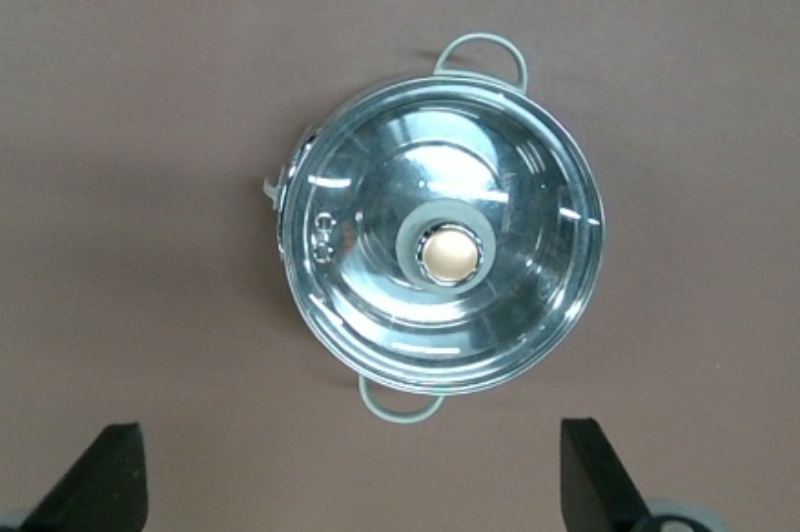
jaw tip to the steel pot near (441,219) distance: 325 mm
